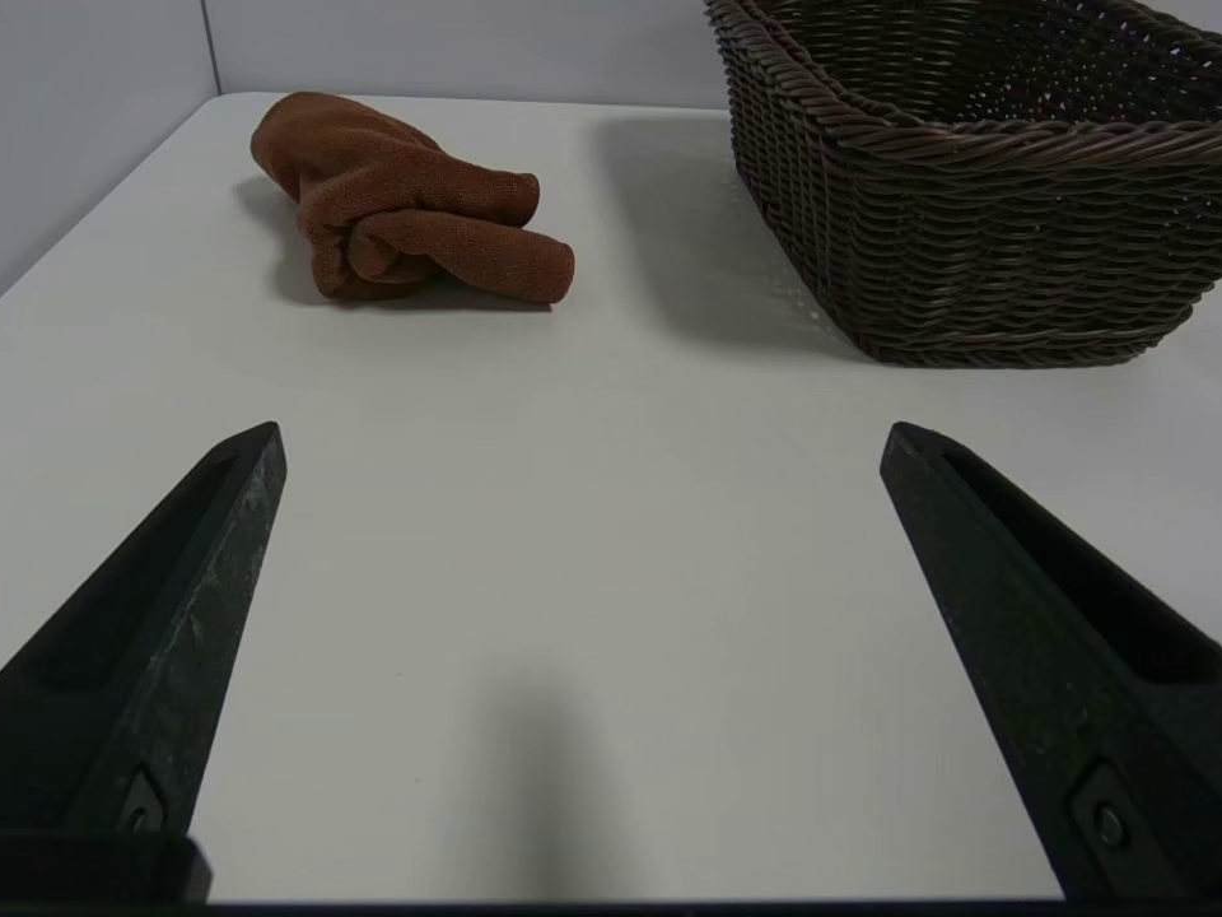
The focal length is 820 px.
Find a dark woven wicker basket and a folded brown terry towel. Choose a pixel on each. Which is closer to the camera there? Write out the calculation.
Dark woven wicker basket: pixel (999, 241), depth ≈ 28.1 cm
Folded brown terry towel: pixel (409, 203), depth ≈ 33.0 cm
Comparison: 28.1 < 33.0
Answer: dark woven wicker basket
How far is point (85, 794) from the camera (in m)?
0.065
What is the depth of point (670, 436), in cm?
29.9
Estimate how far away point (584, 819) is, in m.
0.190
